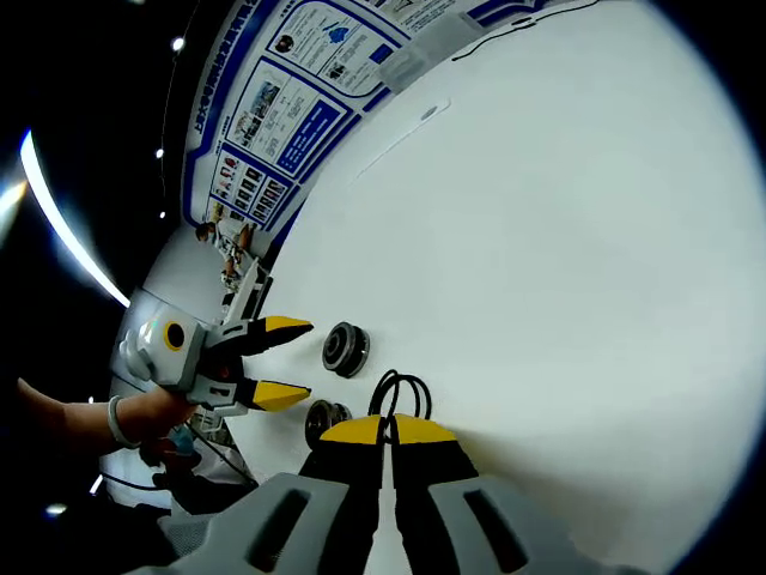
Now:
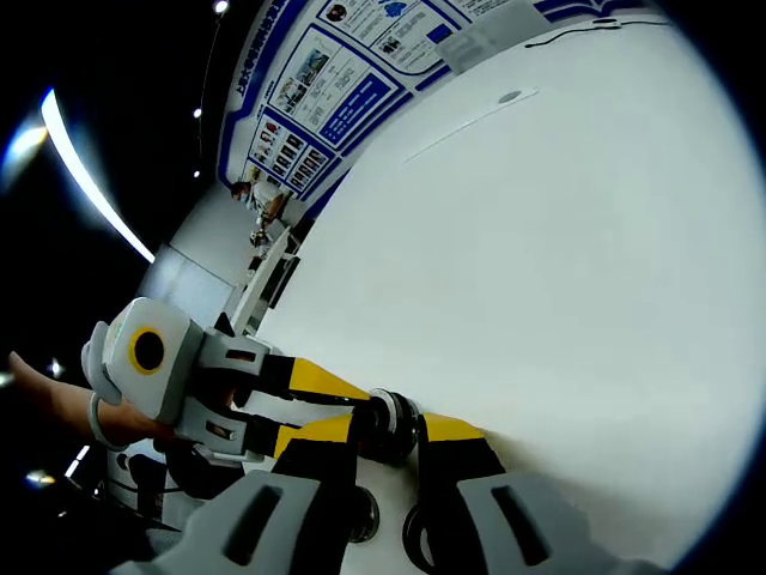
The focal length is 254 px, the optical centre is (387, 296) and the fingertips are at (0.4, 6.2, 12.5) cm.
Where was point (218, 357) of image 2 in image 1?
[218, 337]
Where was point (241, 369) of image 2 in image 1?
[234, 336]
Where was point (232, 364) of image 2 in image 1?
[228, 336]
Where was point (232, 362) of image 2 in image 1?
[228, 335]
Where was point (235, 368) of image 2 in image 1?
[230, 338]
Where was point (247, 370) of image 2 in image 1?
[238, 335]
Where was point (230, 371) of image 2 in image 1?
[227, 343]
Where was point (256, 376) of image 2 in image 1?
[245, 335]
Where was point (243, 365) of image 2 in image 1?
[235, 334]
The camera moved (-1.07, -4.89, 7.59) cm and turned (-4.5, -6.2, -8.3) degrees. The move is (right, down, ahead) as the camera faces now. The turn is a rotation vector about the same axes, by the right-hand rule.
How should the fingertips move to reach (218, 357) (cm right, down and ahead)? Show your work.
Same point in image 1: (218, 337)
Lens distortion: too large to triangulate
Estimated depth: about 13.7 cm
Right of the camera: about -11.2 cm
Down from the camera: about 4.0 cm
From the fingertips = (right, down, depth) - fingertips = (-11.2, 4.0, 13.7) - (0.4, 6.2, 12.5) = (-11.6, -2.2, 1.2) cm
Between the fingers? no
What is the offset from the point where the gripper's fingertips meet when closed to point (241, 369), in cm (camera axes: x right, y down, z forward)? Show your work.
Same point in image 1: (234, 336)
Lens distortion: too large to triangulate
Estimated depth: about 13.4 cm
Right of the camera: about -9.1 cm
Down from the camera: about 4.5 cm
From the fingertips = (right, down, depth) - fingertips = (-9.1, 4.5, 13.4) - (0.4, 6.2, 12.5) = (-9.5, -1.7, 0.9) cm
Between the fingers? no
